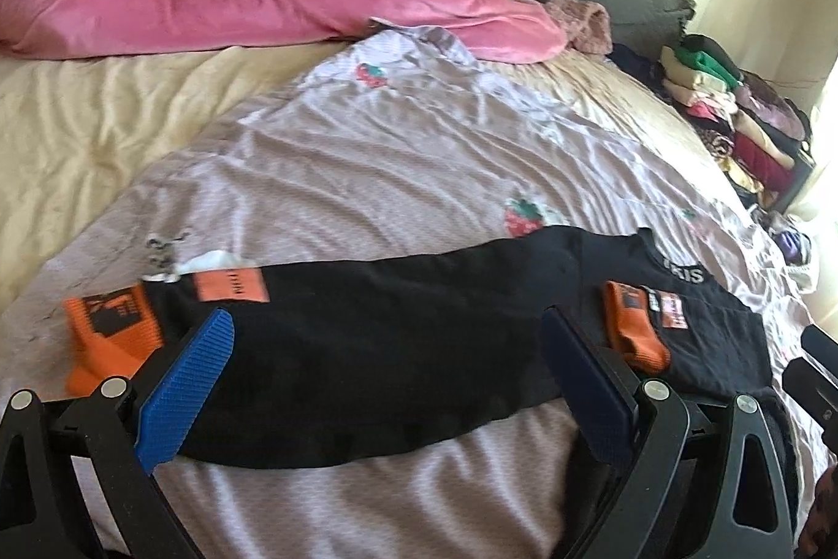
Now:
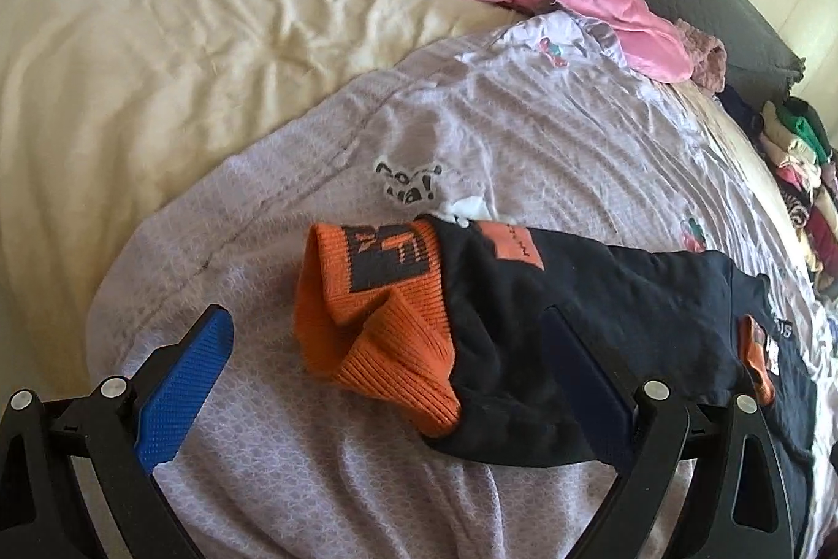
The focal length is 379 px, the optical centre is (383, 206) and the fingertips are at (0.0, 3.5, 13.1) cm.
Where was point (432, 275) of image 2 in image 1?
[146, 322]
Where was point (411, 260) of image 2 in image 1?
[128, 313]
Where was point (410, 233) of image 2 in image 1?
[127, 294]
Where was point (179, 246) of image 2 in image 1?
[20, 326]
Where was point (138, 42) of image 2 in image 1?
[0, 176]
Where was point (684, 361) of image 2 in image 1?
[476, 361]
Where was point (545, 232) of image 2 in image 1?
[280, 266]
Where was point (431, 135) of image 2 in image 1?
[187, 206]
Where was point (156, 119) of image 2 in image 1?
[8, 241]
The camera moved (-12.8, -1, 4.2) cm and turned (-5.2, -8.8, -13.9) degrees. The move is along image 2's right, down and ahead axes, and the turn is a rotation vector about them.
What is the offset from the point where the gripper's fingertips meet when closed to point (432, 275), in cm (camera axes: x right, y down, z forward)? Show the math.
Match in image 1: (146, 322)
Lens distortion: too large to triangulate
Depth ≈ 14.6 cm
Right of the camera = (x - centre x) × depth / focal length = (432 - 383) × 14.6 / 379 = 1.9 cm
Down from the camera = (y - centre y) × depth / focal length = (275 - 206) × 14.6 / 379 = 2.7 cm
Offset = (right, down, depth) - fingertips = (1.9, 2.7, 14.6) - (0.0, 3.5, 13.1) = (1.9, -0.8, 1.5) cm
Between the fingers? no
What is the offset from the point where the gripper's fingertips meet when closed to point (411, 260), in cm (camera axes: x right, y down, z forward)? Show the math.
Match in image 1: (128, 313)
Lens distortion: too large to triangulate
Depth ≈ 14.2 cm
Right of the camera = (x - centre x) × depth / focal length = (411 - 383) × 14.2 / 379 = 1.0 cm
Down from the camera = (y - centre y) × depth / focal length = (260 - 206) × 14.2 / 379 = 2.0 cm
Offset = (right, down, depth) - fingertips = (1.0, 2.0, 14.2) - (0.0, 3.5, 13.1) = (1.0, -1.5, 1.1) cm
Between the fingers? maybe
